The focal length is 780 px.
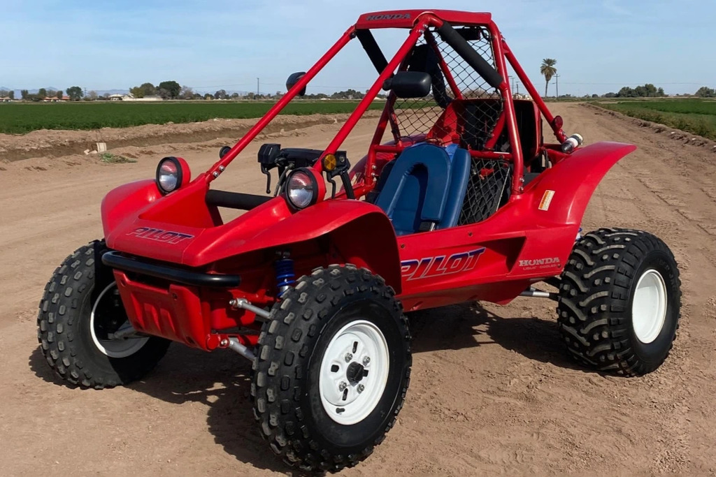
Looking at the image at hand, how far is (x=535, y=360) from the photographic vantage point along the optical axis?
15.8 ft

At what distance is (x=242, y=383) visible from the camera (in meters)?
4.37

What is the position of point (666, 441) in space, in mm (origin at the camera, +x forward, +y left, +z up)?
(3707, -1467, -969)

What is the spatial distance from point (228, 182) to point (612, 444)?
29.8 feet

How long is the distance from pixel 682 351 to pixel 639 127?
26.9 meters

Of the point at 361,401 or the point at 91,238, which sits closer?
the point at 361,401

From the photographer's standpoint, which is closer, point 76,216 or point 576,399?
point 576,399

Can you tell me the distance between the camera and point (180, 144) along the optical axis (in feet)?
59.5

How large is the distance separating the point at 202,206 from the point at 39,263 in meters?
3.33

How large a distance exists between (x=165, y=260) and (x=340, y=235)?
903mm

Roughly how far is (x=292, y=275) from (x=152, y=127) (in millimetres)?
20284

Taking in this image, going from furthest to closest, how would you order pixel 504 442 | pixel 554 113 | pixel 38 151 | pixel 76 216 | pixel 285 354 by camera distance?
pixel 554 113 → pixel 38 151 → pixel 76 216 → pixel 504 442 → pixel 285 354

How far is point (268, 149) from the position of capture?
14.5ft

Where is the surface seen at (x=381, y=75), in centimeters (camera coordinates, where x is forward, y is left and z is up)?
(400, -12, 84)

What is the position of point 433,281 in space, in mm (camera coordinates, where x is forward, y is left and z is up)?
(4141, -404, -231)

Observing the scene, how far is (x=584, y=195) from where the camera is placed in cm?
452

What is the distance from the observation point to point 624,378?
180 inches

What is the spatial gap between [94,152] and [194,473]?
13138 mm

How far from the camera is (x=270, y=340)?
3150 mm

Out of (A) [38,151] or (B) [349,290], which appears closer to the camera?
(B) [349,290]

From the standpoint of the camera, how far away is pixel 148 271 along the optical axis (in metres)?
3.37

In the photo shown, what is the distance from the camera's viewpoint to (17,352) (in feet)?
15.7

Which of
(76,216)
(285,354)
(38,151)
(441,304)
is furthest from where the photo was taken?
(38,151)
